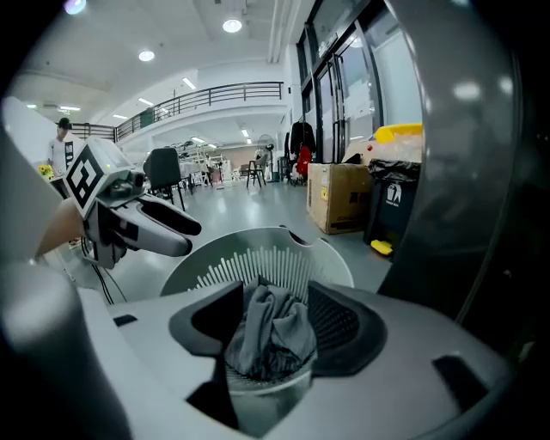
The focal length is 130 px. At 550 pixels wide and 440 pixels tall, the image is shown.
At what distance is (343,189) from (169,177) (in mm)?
1718

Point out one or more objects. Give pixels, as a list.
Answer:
- garment (271, 335)

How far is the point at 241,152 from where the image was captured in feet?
17.035

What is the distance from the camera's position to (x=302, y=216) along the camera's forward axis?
1263 millimetres

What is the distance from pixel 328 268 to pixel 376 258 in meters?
0.586

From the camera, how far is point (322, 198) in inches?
34.55

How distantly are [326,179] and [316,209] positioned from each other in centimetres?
30.1

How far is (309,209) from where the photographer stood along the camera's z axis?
1.213 meters

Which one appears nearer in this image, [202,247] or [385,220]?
[202,247]

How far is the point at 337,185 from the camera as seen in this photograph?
75.3cm

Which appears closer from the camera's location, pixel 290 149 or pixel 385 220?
pixel 385 220

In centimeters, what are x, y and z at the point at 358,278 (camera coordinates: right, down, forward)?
(39.6, 27.8, 50.8)

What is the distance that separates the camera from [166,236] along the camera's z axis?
12.3 cm

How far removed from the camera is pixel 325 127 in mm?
2173

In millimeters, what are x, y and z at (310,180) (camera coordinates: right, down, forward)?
(328, -337, 1106)

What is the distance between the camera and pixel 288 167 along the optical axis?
10.602ft

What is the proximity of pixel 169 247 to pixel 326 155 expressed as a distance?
9.411ft

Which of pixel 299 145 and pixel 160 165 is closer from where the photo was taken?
pixel 160 165
